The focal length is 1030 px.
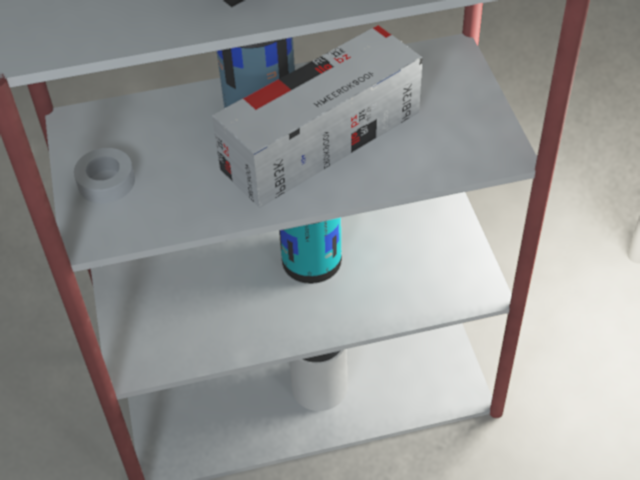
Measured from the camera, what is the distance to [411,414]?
4.309ft

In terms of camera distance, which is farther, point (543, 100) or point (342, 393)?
point (543, 100)

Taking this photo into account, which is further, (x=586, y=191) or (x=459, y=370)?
(x=586, y=191)

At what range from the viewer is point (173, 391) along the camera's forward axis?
1346 millimetres

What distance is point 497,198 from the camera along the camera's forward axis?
5.112 ft

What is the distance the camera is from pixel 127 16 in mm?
793

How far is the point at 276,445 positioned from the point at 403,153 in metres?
0.470

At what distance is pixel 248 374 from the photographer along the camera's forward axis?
4.459 feet

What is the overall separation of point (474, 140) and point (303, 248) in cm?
23.4

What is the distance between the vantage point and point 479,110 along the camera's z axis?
1.033 meters

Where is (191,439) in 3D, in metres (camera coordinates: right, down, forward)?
(-0.162, 0.252, 1.300)

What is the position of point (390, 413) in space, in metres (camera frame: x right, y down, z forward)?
(0.090, 0.222, 1.315)

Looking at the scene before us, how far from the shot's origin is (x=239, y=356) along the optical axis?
111.5 cm

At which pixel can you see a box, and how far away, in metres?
[317,114], 0.930 metres

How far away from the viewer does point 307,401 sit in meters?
1.309

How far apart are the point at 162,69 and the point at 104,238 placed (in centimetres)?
88.5

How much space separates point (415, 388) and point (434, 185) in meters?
0.443

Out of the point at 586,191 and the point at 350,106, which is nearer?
the point at 350,106
